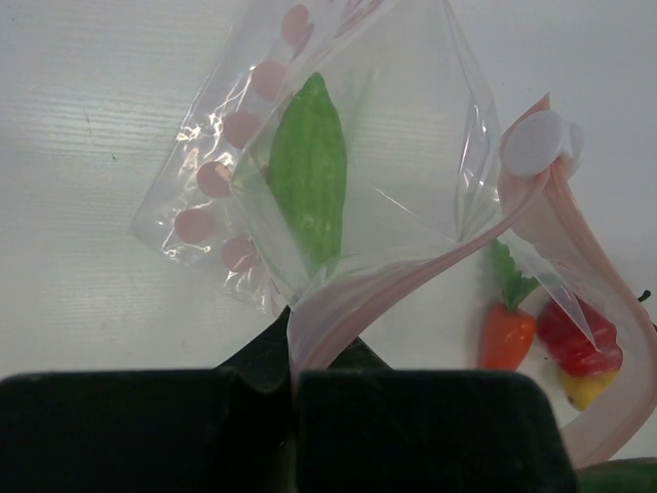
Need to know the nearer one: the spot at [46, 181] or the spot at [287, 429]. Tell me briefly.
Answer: Pretty sure it's the spot at [287, 429].
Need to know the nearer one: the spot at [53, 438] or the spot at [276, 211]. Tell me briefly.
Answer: Pretty sure it's the spot at [53, 438].
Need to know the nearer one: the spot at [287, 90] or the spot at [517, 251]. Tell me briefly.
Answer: Pretty sure it's the spot at [287, 90].
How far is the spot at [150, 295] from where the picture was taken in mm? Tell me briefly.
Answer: Estimated at 316 millimetres.
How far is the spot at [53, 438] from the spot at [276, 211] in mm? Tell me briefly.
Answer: roughly 288 millimetres
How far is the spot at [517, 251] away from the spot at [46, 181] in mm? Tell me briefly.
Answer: Close to 386 millimetres.
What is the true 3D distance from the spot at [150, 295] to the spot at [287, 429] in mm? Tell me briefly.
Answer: About 295 millimetres.
